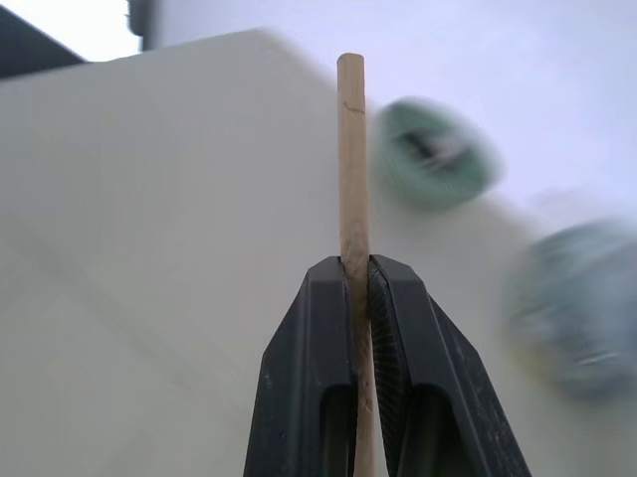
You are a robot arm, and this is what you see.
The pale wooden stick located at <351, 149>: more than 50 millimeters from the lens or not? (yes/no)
yes
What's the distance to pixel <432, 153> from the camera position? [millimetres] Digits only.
414
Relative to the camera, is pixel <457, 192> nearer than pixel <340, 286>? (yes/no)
no
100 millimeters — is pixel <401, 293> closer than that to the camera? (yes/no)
yes
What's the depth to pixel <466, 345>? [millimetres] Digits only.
66
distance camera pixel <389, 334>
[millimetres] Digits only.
68
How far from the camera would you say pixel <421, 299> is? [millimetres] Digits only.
73
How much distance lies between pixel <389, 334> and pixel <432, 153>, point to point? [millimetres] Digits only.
378
